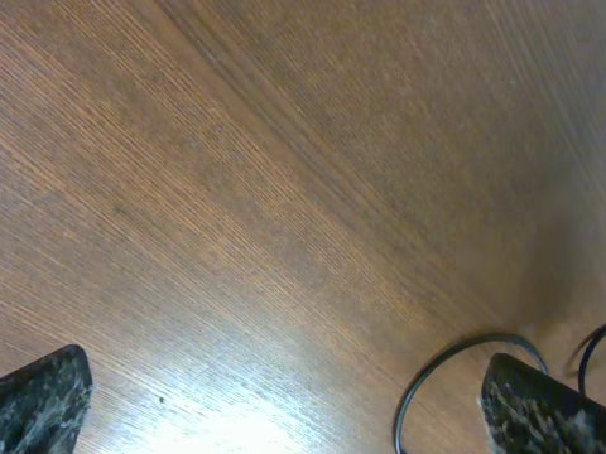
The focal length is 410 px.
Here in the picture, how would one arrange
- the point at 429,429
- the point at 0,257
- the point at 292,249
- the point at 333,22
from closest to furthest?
the point at 0,257, the point at 333,22, the point at 292,249, the point at 429,429

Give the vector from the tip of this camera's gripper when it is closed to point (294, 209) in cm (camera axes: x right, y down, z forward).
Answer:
(-0.3, -4.5, 17.7)

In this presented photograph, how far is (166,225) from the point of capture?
9.68 inches

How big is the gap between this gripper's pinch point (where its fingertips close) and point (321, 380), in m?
0.24

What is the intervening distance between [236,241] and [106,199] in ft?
0.26

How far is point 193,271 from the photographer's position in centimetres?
25.9

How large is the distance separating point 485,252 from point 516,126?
103mm

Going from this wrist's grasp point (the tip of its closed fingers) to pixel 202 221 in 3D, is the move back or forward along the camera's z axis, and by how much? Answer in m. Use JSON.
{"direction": "forward", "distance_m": 0.158}

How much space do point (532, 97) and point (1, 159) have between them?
355 mm

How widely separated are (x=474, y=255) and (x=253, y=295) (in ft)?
0.61

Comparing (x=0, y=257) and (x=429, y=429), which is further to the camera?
(x=429, y=429)

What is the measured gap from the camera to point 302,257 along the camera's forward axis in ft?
0.93

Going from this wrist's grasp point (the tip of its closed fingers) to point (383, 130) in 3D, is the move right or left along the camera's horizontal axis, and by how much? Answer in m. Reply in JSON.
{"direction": "right", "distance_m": 0.057}

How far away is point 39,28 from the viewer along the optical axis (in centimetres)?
20.0

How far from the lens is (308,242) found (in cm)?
28.2

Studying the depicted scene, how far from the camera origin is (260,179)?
259 mm

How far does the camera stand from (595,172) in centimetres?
36.1

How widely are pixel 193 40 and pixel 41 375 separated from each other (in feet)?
0.65

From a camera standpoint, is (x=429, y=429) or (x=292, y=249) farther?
(x=429, y=429)

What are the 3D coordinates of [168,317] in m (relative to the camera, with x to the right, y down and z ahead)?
(-0.087, 0.058, 0.261)

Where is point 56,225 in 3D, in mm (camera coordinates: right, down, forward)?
(-138, -1, 225)

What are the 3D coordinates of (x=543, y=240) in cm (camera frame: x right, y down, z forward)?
(21.0, 1.2, 36.0)

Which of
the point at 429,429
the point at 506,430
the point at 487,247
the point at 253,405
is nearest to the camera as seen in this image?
the point at 506,430

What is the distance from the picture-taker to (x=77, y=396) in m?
0.09

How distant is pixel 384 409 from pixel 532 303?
0.547 feet

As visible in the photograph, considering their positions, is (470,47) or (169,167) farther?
(470,47)

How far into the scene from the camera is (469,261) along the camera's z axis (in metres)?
0.34
